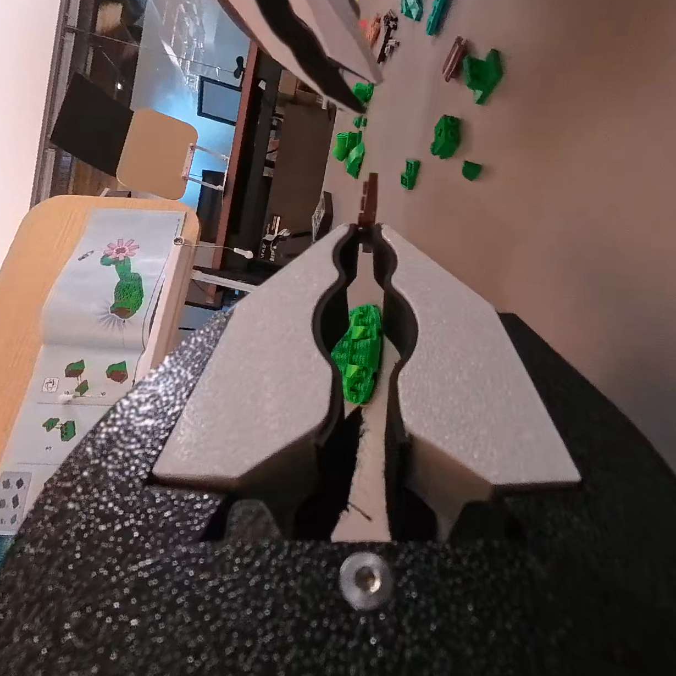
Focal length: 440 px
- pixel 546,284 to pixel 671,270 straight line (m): 0.039
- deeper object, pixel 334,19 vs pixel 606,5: pixel 334,19
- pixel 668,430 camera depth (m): 0.089
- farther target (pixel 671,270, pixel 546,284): pixel 546,284
